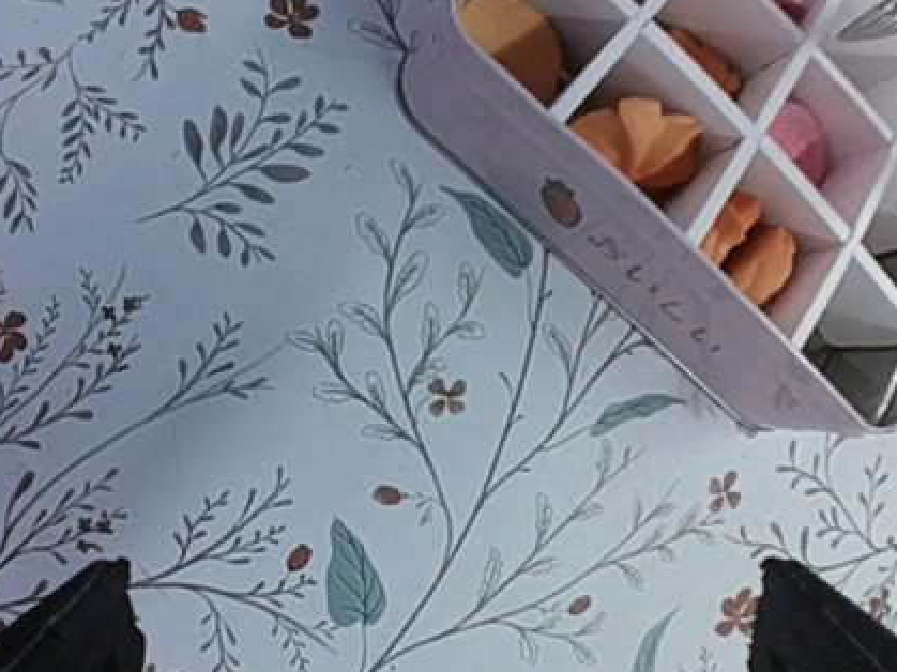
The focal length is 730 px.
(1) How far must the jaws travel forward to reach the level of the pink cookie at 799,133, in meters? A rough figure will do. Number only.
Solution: 0.14
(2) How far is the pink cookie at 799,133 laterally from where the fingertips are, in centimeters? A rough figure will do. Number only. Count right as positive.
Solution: +11
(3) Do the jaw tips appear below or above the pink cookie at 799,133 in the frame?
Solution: below
